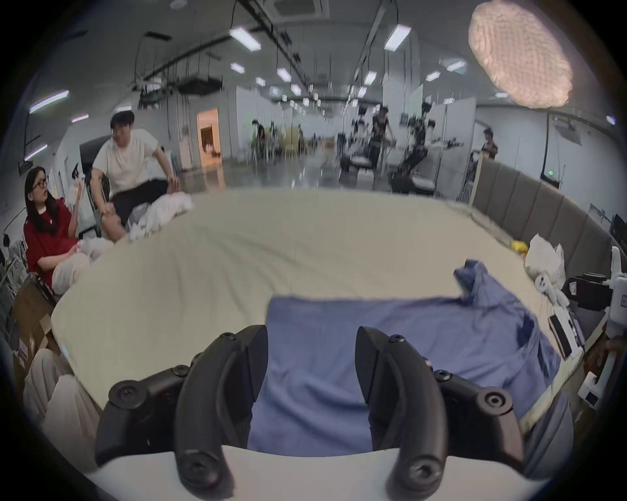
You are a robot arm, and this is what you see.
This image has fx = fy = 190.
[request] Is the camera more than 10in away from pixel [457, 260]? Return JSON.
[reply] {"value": true}
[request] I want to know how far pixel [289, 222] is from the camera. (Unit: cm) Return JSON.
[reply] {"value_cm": 64.3}
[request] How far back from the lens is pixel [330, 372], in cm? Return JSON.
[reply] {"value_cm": 24.5}
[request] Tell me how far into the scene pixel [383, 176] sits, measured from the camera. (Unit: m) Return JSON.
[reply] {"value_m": 3.484}
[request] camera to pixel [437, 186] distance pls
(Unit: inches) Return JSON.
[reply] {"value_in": 110.1}
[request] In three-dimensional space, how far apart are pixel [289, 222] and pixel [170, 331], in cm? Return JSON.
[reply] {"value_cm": 49.7}
